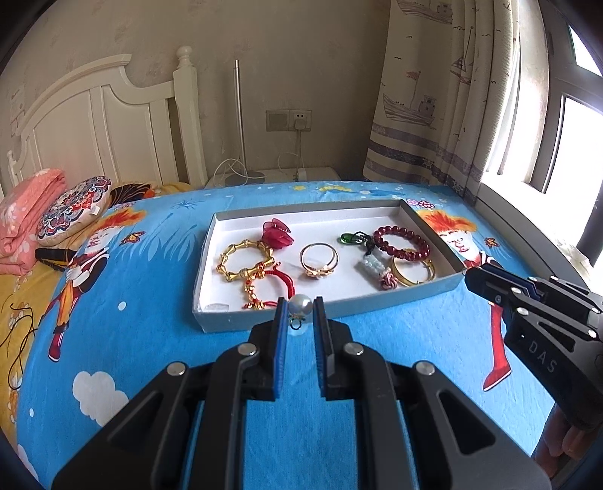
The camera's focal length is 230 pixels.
point <235, 234> minus point <375, 295> depth: 0.111 m.
deeper object, point <223, 134> vs point <218, 397>: Point <223, 134>.
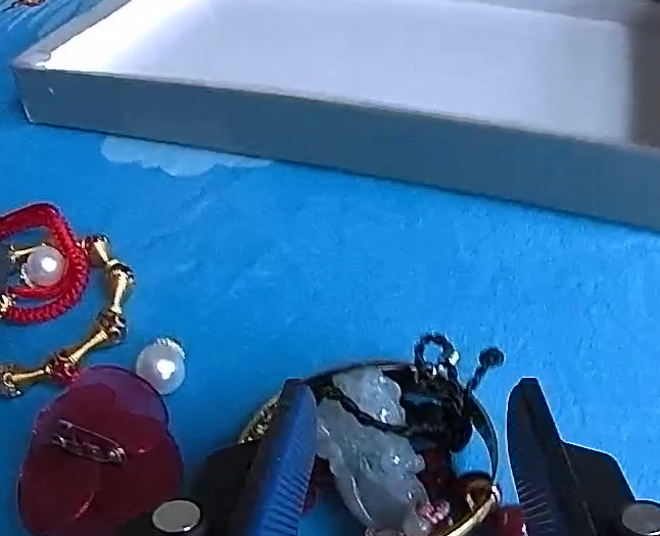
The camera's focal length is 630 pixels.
point <438, 91> minus point <365, 162> depth: 0.038 m.
deeper object, point <339, 519> vs point <639, 253>: Point <639, 253>.
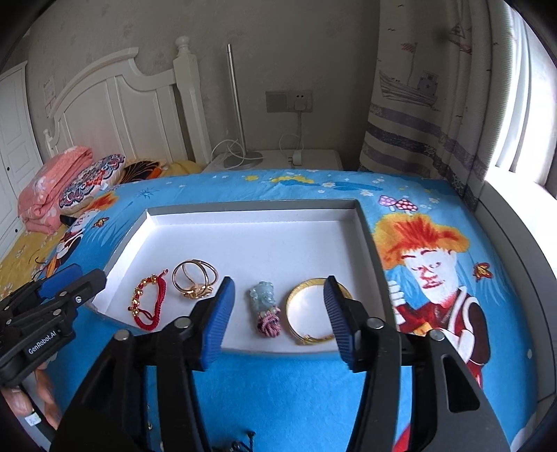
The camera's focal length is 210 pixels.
deeper object, point <328, 382> vs point <154, 319>: Point <154, 319>.
